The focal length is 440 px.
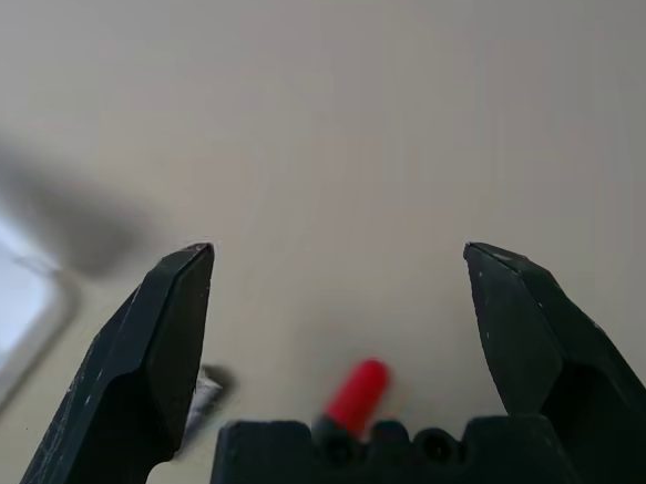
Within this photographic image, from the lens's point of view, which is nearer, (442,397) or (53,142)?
(442,397)

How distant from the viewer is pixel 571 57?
27.5 cm

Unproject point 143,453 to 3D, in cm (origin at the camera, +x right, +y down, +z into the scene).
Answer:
(-3.4, 4.1, 8.2)

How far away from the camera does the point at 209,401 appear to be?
7.99 inches

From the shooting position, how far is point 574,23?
11.29 inches

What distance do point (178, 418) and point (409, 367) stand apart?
13.5 cm

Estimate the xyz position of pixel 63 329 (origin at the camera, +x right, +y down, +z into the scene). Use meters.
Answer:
(-0.133, 0.045, 0.217)

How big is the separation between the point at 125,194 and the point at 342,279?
13.6 cm

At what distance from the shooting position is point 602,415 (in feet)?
0.251

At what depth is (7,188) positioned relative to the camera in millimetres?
249

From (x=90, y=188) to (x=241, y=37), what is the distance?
141 millimetres

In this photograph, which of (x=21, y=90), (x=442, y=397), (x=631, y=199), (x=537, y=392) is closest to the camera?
(x=537, y=392)

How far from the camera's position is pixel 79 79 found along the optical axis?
0.916ft

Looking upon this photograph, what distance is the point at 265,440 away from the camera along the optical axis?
0.061m

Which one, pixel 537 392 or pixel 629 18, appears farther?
pixel 629 18

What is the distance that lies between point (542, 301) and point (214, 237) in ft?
0.579

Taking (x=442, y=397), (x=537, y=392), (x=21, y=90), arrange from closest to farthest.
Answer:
(x=537, y=392) → (x=442, y=397) → (x=21, y=90)

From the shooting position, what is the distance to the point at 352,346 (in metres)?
0.210

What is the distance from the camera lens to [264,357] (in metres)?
0.210

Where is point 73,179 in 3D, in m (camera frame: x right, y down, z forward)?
(-0.149, -0.037, 0.253)

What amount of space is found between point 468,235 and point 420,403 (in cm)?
8.8

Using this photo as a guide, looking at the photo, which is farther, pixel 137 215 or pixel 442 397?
pixel 137 215

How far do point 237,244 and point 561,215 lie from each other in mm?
171
